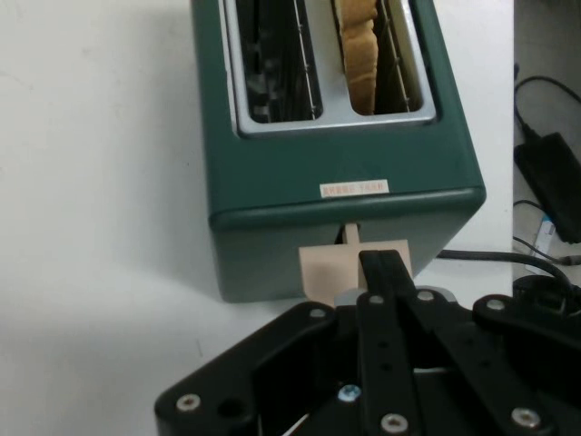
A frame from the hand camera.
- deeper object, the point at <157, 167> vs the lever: The point at <157, 167>.
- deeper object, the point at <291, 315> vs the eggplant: Not in frame.
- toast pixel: <359, 45>
